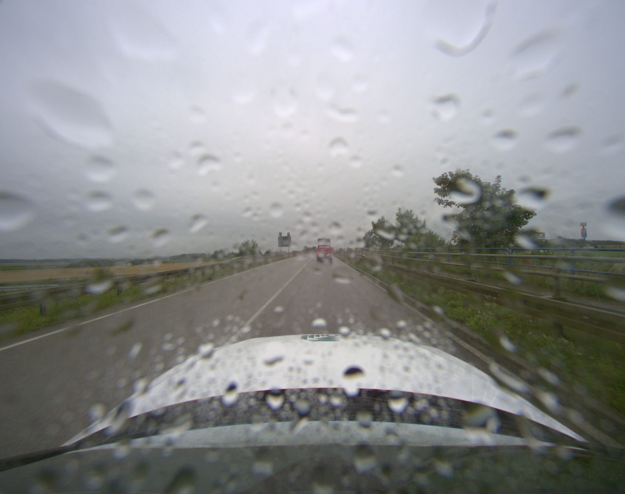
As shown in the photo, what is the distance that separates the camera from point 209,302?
669 centimetres

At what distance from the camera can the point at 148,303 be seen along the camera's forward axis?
21.4 feet

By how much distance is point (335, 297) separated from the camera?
22.8ft

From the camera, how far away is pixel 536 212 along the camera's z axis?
1282 centimetres

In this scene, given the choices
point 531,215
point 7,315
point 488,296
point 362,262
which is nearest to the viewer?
point 488,296

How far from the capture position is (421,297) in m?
6.02

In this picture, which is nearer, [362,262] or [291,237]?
[362,262]

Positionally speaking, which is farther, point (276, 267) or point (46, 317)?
point (276, 267)

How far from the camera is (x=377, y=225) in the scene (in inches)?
1507

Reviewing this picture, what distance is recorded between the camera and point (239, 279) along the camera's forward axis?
454 inches

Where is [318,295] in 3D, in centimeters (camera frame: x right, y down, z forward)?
(4, 156, 738)

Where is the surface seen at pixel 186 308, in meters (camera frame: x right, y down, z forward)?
(-3.29, 1.56, 5.90)

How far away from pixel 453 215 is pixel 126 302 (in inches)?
725

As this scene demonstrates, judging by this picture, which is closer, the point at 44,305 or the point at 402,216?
the point at 44,305

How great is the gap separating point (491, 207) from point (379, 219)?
25.4 meters

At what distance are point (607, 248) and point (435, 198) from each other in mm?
10127

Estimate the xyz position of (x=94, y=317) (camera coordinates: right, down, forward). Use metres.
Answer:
(-5.10, 1.63, 5.36)

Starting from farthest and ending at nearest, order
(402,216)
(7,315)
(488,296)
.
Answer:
(402,216)
(7,315)
(488,296)

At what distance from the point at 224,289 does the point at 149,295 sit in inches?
91.7

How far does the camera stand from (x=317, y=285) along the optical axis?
9.30 meters

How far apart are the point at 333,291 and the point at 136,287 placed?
23.5ft

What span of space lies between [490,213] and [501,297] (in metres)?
12.3

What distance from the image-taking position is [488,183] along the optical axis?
44.7ft
